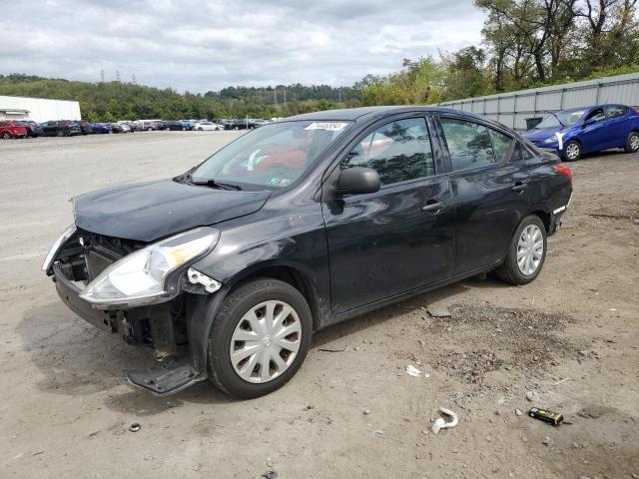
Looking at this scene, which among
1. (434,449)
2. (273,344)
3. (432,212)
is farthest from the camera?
(432,212)

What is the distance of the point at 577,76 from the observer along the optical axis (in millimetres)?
38469

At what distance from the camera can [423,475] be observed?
2.58 meters

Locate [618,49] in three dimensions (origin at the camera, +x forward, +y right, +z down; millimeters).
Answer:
(35875, 20043, -12748)

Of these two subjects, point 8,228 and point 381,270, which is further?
point 8,228

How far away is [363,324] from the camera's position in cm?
443

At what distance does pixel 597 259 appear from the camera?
589 centimetres

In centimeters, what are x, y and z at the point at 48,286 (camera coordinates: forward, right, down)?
(551, -279, 49)

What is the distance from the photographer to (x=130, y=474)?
2641 mm

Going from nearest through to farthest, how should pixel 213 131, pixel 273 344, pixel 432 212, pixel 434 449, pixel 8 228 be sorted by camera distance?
pixel 434 449, pixel 273 344, pixel 432 212, pixel 8 228, pixel 213 131

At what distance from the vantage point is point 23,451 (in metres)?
2.85

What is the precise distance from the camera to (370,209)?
376cm

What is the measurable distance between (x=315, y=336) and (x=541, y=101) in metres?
25.0

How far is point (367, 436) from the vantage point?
2.91 m

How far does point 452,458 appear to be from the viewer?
2.70m

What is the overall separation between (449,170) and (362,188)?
48.1 inches

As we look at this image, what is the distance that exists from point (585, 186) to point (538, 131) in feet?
17.4

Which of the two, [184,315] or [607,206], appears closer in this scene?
[184,315]

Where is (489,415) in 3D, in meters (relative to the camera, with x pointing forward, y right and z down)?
(3.05, 0.97, 1.00)

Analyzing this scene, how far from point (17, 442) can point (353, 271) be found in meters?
2.22

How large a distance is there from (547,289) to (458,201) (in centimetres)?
152

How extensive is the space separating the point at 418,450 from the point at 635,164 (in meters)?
13.0
